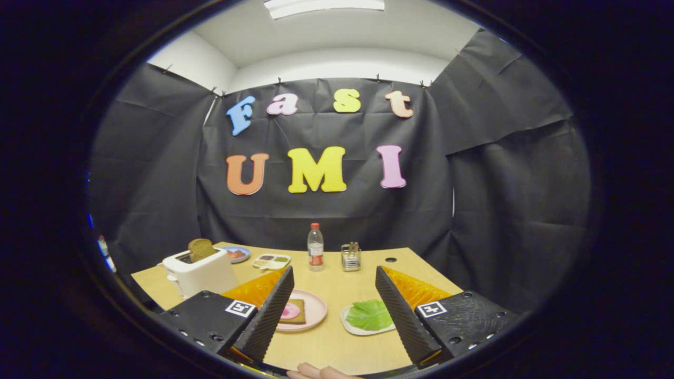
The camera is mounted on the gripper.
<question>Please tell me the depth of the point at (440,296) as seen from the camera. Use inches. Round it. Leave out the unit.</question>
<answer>3</answer>
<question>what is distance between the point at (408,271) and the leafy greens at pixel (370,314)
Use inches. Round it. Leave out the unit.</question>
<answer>13</answer>
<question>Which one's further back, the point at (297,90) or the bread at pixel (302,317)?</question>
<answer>point at (297,90)</answer>
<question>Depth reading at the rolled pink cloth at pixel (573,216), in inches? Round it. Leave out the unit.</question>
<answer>Can't see any rolled pink cloth</answer>
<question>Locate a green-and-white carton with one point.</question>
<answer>Not in view</answer>
